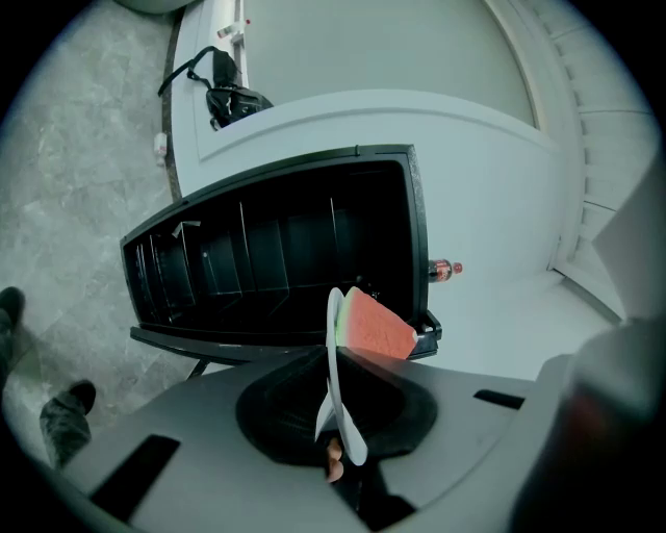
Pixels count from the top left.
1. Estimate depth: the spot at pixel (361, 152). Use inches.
10.6
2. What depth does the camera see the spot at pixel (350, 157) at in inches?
10.8
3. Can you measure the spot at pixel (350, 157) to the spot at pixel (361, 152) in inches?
1.0
